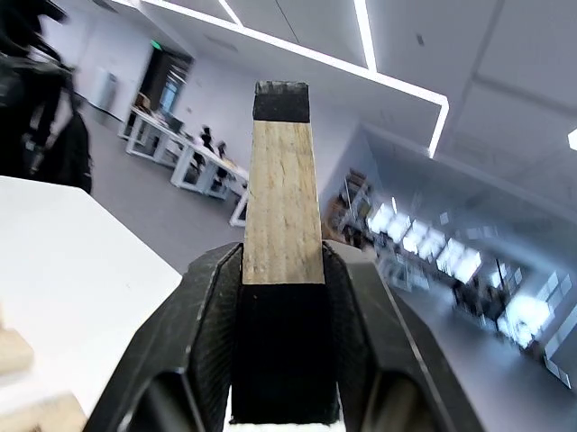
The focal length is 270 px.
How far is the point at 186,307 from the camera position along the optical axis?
0.200ft

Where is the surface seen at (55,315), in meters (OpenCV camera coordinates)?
(-0.273, 0.098, 0.325)

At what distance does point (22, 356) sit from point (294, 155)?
30.8cm

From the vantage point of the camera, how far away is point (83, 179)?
31.47 inches

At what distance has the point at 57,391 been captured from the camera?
0.820 ft

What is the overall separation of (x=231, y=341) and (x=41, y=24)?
97.5 cm

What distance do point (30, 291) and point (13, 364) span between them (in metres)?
0.14

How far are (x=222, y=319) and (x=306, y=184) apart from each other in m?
0.06

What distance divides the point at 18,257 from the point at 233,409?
46.3 cm

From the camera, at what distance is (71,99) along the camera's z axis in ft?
2.44

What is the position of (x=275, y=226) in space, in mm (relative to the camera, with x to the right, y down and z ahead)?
(-4, -2, 97)

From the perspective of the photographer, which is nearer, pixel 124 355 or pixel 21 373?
pixel 124 355

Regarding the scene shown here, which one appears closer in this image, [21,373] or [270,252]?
[270,252]

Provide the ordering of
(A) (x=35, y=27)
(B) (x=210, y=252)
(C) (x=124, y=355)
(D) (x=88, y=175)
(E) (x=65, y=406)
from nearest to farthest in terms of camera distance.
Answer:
(C) (x=124, y=355) < (B) (x=210, y=252) < (E) (x=65, y=406) < (A) (x=35, y=27) < (D) (x=88, y=175)

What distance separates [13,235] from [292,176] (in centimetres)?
51.3

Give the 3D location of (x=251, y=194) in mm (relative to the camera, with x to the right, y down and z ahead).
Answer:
(-13, -15, 104)

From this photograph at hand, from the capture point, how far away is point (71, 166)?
29.85 inches

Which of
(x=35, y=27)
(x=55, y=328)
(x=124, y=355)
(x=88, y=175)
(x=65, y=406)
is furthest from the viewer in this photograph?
(x=88, y=175)

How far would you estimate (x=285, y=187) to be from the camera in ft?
0.35

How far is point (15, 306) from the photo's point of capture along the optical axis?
0.31 metres

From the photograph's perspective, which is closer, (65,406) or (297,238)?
(297,238)

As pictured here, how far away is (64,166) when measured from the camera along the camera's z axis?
74.5 centimetres

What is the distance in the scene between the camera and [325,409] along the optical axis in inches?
3.13
